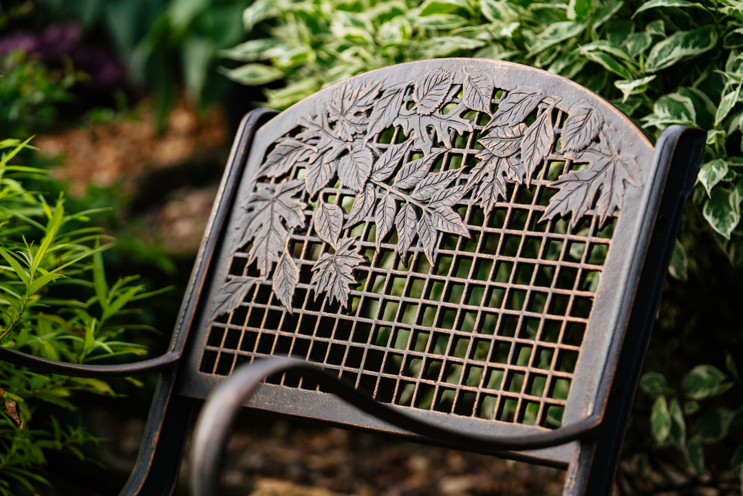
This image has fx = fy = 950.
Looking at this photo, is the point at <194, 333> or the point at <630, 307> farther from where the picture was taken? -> The point at <194, 333>.
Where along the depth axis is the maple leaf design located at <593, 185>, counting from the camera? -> About 35.4 inches.
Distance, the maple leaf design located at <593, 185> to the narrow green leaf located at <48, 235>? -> About 21.7 inches.
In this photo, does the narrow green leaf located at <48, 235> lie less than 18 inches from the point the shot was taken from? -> Nope.
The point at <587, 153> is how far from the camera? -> About 35.9 inches.
